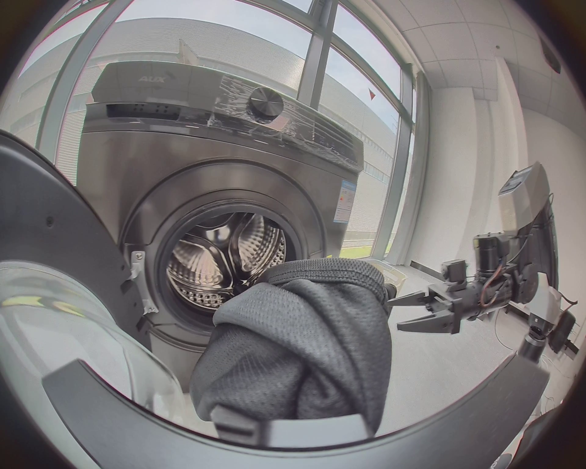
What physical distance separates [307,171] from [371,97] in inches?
65.64

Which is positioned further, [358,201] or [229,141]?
[358,201]

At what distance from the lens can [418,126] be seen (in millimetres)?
1484

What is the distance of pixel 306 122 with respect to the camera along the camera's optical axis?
10.71 inches

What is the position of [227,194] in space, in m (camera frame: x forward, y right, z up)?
(0.251, -0.110, 0.067)

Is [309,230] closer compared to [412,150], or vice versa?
[309,230]

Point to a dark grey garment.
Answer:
(305, 343)

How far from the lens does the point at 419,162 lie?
1587mm

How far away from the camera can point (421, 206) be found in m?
1.75

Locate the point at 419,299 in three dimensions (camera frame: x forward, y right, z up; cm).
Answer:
(23.1, 23.3, -12.0)

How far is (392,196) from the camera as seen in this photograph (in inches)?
67.43

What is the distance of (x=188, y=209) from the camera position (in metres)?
0.22

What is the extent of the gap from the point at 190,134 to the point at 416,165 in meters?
2.33

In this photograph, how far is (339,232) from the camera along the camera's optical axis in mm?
424

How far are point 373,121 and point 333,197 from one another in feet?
4.99

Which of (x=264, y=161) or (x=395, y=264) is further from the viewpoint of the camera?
(x=395, y=264)

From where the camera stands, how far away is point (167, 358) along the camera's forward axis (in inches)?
9.84

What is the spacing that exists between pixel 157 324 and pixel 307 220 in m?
0.39
